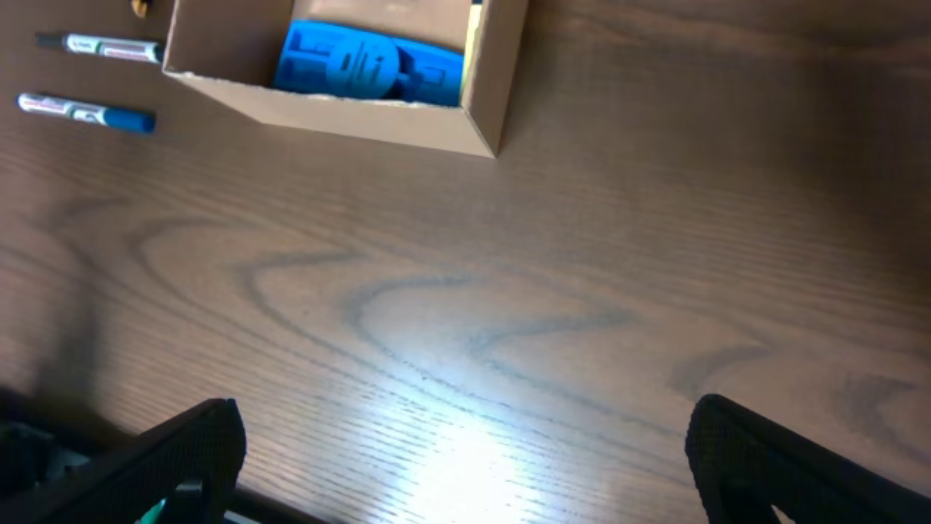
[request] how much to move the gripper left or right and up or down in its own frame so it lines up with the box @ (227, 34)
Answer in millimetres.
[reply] The sideways and vertical offset from the gripper's axis to the box @ (227, 34) is 161 millimetres to the left and 79 millimetres up.
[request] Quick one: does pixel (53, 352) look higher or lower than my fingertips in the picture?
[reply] In the picture, pixel (53, 352) appears higher than the fingertips.
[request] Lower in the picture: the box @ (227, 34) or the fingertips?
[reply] In the picture, the fingertips appear lower than the box @ (227, 34).
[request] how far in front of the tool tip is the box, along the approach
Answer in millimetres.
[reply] Looks like 280 millimetres.
